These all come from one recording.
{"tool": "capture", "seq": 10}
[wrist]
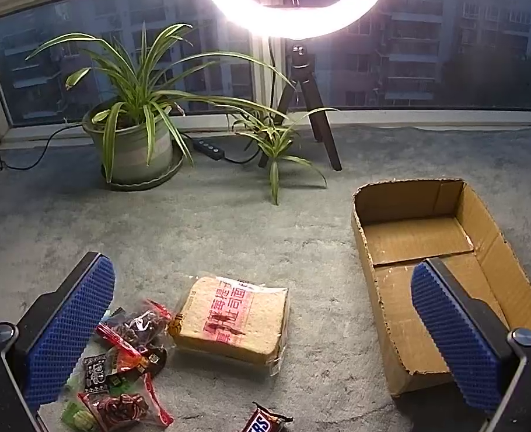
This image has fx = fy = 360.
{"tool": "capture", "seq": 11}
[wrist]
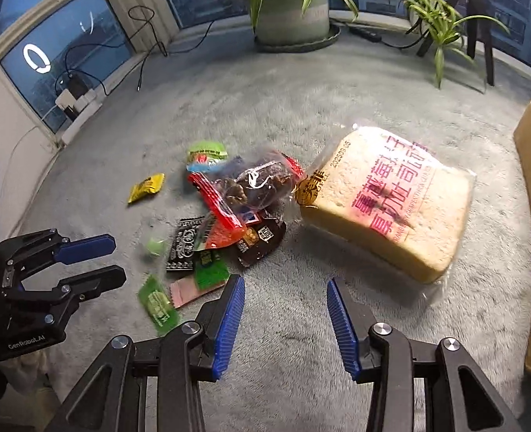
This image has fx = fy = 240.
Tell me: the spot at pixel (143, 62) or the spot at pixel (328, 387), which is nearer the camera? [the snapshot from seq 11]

The spot at pixel (328, 387)

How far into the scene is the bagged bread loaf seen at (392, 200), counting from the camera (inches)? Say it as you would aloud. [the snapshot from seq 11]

Five inches

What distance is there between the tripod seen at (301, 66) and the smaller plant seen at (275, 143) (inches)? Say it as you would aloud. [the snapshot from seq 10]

Five inches

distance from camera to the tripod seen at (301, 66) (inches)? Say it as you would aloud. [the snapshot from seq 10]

Nineteen inches

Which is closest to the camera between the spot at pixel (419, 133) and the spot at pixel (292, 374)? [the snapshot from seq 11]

The spot at pixel (292, 374)

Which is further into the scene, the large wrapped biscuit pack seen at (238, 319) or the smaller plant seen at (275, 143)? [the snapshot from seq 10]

The smaller plant

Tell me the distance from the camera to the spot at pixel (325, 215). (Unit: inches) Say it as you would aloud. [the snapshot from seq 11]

Six inches

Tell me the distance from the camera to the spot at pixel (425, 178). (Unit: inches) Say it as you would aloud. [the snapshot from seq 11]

Five inches

